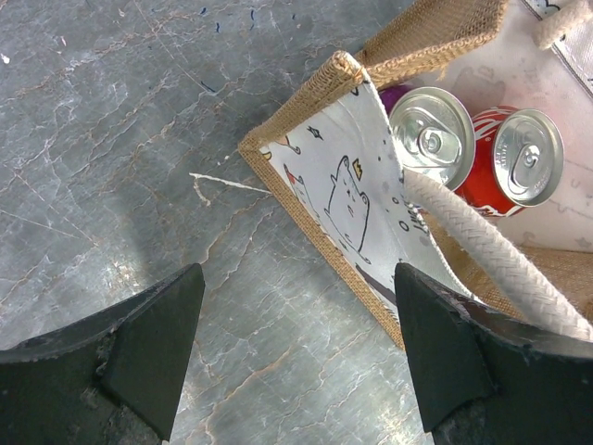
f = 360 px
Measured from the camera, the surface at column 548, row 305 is 8.3 cm away.
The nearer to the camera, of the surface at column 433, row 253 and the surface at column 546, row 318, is the surface at column 546, row 318.
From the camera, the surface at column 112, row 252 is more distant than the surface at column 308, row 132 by 6.1 cm.
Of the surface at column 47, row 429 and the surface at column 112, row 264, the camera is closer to the surface at column 47, row 429.
